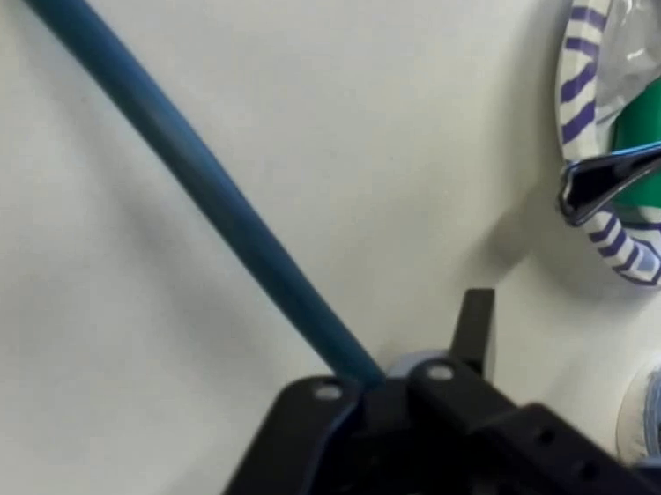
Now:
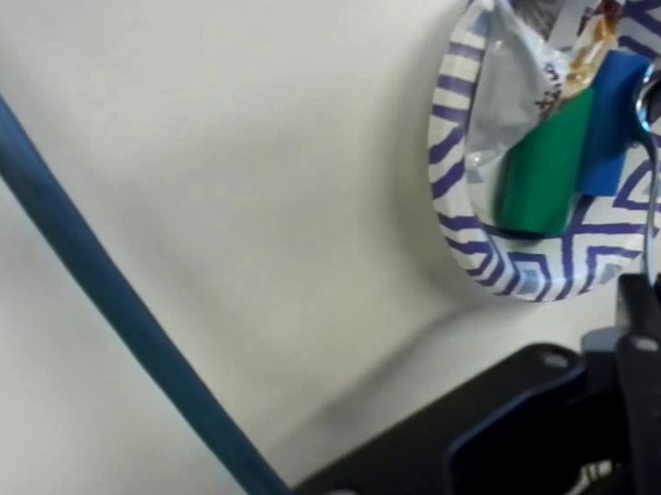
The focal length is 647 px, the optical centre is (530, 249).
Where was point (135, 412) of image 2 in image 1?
hidden
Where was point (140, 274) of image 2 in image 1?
hidden
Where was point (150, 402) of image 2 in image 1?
hidden
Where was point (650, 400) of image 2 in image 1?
on the gripper
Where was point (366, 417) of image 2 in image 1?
hidden
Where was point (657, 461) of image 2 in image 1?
on the gripper
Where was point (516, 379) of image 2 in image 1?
on the gripper
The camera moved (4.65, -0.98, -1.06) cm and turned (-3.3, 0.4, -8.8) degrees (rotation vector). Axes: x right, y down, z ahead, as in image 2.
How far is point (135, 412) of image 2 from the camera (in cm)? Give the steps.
In image 1: hidden, so can't triangulate
Depth ≈ 20.0 cm
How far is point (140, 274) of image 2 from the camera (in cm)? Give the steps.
In image 1: hidden, so can't triangulate
Depth ≈ 18.7 cm
